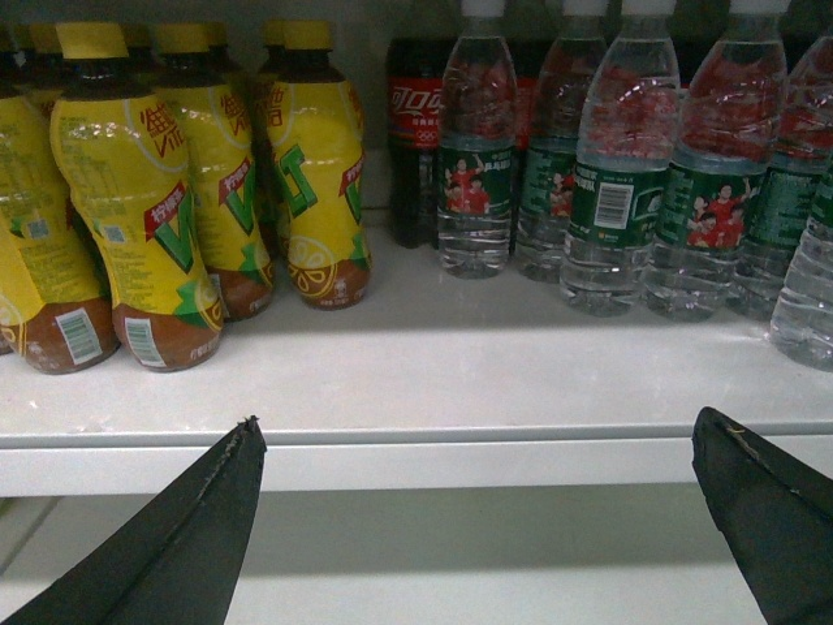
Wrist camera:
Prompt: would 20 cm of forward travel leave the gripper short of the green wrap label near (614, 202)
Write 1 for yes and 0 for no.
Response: 1

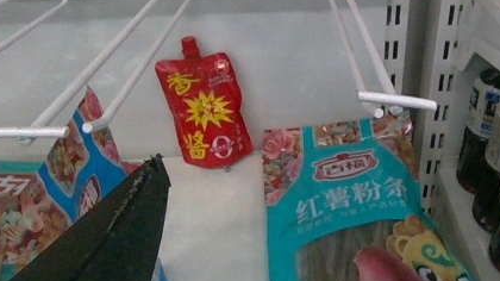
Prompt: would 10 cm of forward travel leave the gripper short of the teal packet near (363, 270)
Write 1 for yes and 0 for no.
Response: 1

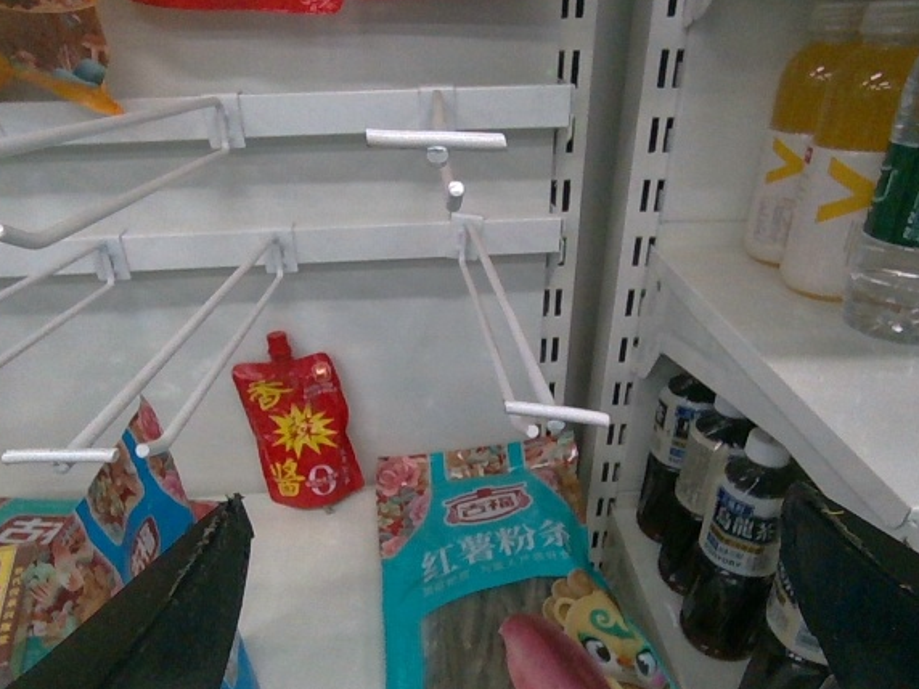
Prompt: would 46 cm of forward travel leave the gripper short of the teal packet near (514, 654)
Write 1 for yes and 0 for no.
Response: 0

